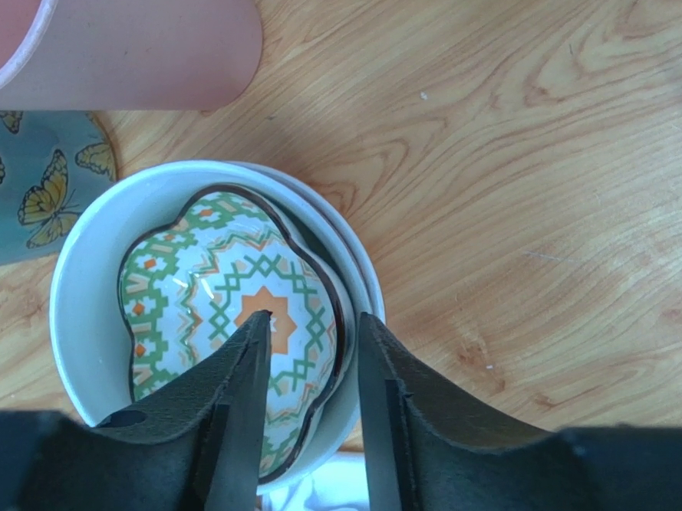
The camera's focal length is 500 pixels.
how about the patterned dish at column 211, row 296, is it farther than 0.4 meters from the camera No.
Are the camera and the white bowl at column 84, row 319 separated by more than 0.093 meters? Yes.
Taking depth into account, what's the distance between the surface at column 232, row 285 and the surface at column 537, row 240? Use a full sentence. Between the surface at column 232, row 285 and the surface at column 537, row 240, the distance is 0.124 meters.
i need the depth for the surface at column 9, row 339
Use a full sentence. The camera is separated from the surface at column 9, row 339 by 0.297 meters.
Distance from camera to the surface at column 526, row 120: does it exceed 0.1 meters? Yes.
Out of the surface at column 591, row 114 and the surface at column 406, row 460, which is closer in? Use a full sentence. Checking the surface at column 591, row 114 against the surface at column 406, row 460, the one with less depth is the surface at column 406, row 460.
